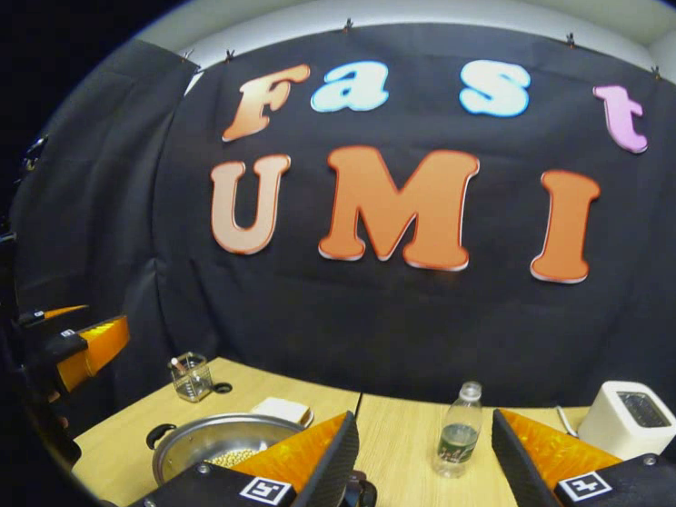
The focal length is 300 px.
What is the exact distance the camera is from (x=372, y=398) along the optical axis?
61.5 centimetres

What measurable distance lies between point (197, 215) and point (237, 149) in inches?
9.24

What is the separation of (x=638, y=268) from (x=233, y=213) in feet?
3.601

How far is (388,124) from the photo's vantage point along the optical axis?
2.072 ft

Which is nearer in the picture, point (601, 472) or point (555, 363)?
point (601, 472)

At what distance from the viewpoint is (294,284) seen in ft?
2.362

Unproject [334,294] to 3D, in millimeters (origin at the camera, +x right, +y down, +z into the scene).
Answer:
(-9, 111, 695)

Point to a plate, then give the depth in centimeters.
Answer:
[308,419], 50.9 centimeters

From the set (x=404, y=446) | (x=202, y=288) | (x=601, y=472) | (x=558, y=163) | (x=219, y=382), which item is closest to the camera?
(x=601, y=472)

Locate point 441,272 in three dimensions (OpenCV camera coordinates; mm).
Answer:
(230, 46, 619)

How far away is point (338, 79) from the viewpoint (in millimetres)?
673

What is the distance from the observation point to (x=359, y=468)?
14.56 inches

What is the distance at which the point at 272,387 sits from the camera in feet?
2.123

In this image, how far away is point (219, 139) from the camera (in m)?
0.767

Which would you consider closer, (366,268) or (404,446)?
(404,446)

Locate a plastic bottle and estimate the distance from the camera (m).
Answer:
(457, 432), 0.310 m

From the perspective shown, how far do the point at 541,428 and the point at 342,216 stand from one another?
0.620m

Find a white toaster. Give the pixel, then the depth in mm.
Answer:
(628, 419), 202 mm

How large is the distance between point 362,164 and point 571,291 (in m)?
0.609

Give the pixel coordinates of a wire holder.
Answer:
[190, 378]

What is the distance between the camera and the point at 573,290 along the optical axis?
0.521 metres
